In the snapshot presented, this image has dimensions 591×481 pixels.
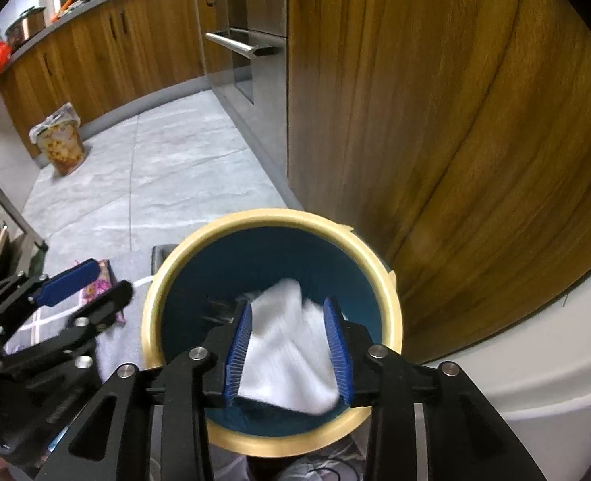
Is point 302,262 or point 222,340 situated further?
point 302,262

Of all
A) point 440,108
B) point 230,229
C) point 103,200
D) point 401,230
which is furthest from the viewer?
point 103,200

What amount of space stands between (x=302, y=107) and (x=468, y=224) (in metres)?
0.294

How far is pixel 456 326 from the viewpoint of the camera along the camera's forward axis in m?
0.205

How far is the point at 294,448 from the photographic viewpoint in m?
0.150

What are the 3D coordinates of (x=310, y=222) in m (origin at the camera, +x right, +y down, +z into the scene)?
(0.017, -0.020, 0.280)

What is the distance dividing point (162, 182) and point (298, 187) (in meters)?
0.499

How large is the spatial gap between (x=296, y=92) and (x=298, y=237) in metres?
0.232

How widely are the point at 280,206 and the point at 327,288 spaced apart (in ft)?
1.182

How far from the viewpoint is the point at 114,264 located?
277 millimetres

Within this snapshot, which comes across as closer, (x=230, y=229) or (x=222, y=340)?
(x=222, y=340)

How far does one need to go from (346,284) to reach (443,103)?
22.6cm

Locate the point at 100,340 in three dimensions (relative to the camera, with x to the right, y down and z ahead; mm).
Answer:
(-240, 122, 217)

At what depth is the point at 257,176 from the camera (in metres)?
0.722

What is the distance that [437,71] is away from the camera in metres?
0.130

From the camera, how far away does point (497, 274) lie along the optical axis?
147 millimetres

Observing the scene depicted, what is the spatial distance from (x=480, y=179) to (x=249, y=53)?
1.289ft

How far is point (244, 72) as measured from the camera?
522 mm

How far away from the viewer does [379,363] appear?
0.074 meters

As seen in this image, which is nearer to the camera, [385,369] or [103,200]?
[385,369]

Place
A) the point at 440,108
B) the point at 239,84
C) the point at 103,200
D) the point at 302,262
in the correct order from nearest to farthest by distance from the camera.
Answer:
the point at 440,108
the point at 302,262
the point at 239,84
the point at 103,200

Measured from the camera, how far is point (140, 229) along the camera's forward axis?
60.4cm

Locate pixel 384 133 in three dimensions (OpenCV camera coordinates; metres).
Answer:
(0.088, -0.106, 0.219)
